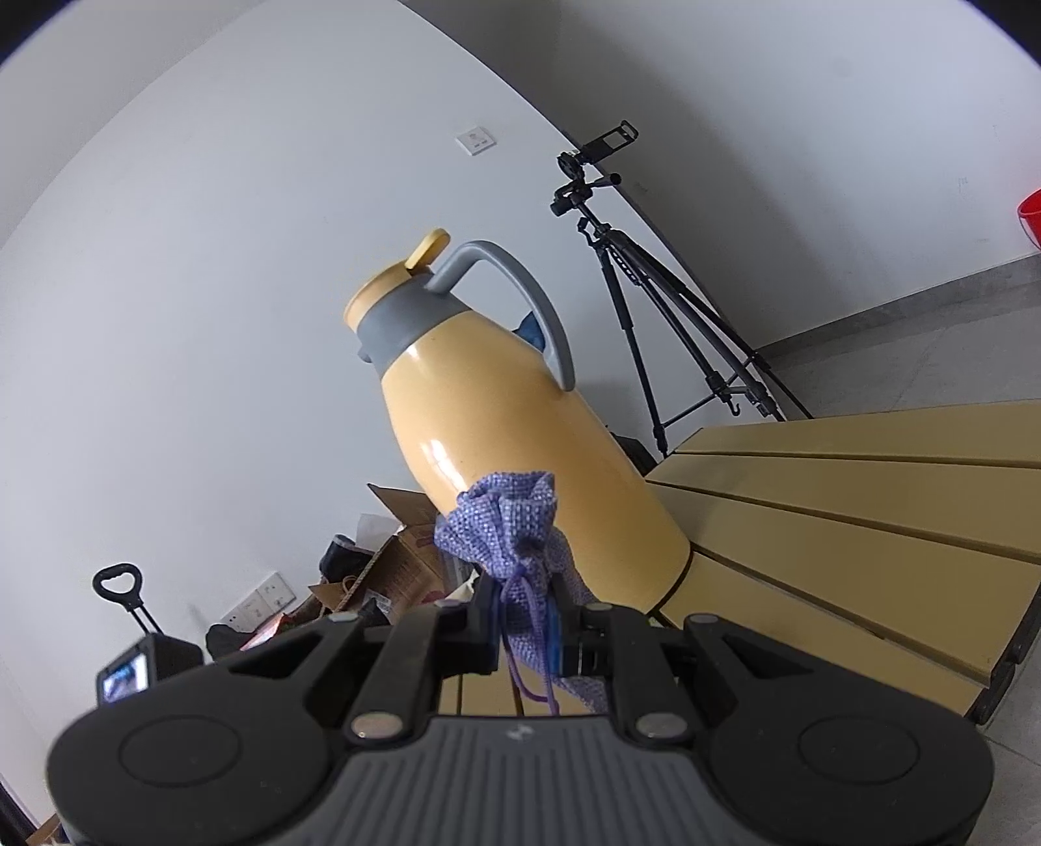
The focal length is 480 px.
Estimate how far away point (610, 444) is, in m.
0.35
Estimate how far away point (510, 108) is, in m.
1.21
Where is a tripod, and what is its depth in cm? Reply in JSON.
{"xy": [612, 245], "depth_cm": 94.6}
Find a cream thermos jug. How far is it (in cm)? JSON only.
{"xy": [475, 401], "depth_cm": 31.6}
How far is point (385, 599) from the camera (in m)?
0.80
